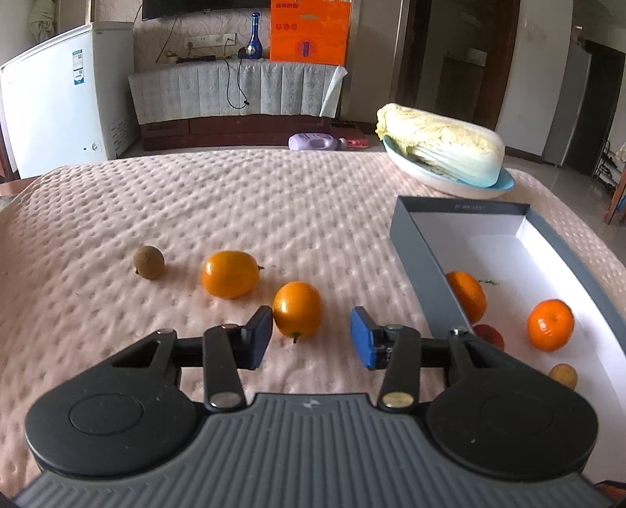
What's the depth to the surface at (393, 330)? Give it in inches. Digits only.
=> 4.2
Given the small brown fruit located at (149, 262) and the cabbage located at (440, 145), return the one farther from the camera.
=> cabbage
In this picture, how far from the camera is the surface at (253, 68)? Give it in inches. Digits only.
=> 51.5
Camera distance of the surface at (138, 299)? Give it in inches. Digits only.
=> 7.1
In this picture, how far from the camera is the plate located at (505, 184)? Give it in inches. Digits only.
=> 13.4
distance from the small brown fruit located at (149, 262) to the plate located at (505, 184)? Give it in inches. Digits only.
=> 16.9
